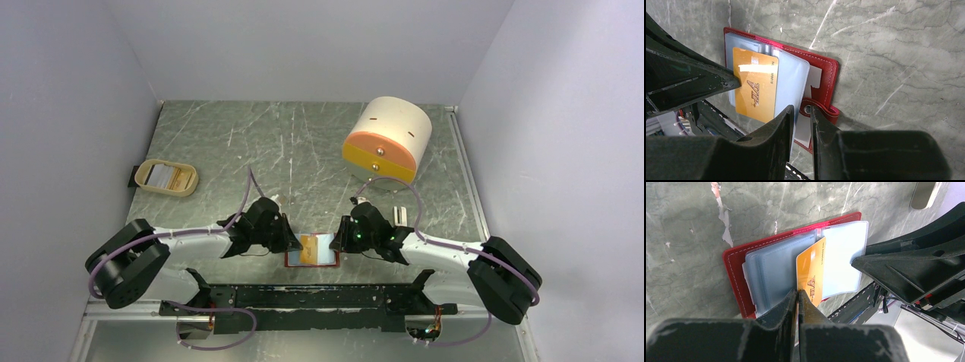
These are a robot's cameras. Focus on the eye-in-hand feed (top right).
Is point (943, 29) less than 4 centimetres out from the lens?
No.
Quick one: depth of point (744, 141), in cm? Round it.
About 7 centimetres.
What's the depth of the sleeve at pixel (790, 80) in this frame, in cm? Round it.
About 16 centimetres.
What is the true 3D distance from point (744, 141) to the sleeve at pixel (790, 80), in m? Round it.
About 0.09 metres.
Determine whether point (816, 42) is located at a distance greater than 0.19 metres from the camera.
No.
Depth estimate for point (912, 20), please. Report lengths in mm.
About 98 millimetres.
